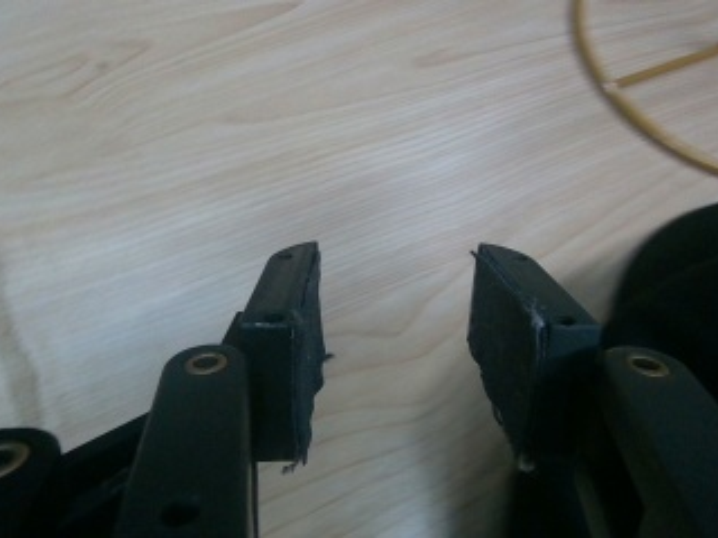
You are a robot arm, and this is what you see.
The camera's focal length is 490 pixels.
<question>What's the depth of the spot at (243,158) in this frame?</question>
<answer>roughly 19.6 centimetres</answer>
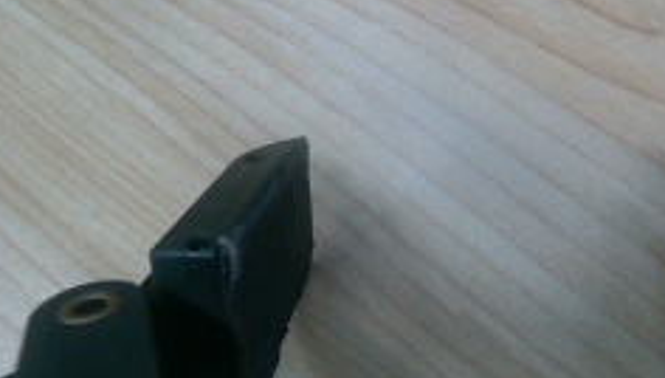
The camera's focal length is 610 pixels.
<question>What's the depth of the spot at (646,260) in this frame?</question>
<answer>roughly 10.4 centimetres</answer>
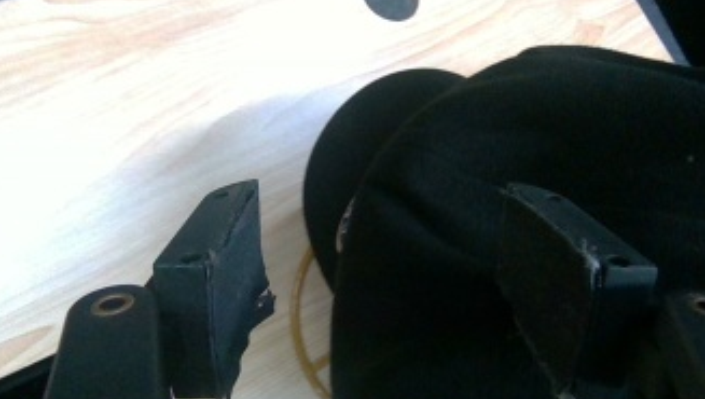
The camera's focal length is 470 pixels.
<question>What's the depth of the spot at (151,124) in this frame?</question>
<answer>roughly 29.8 centimetres</answer>
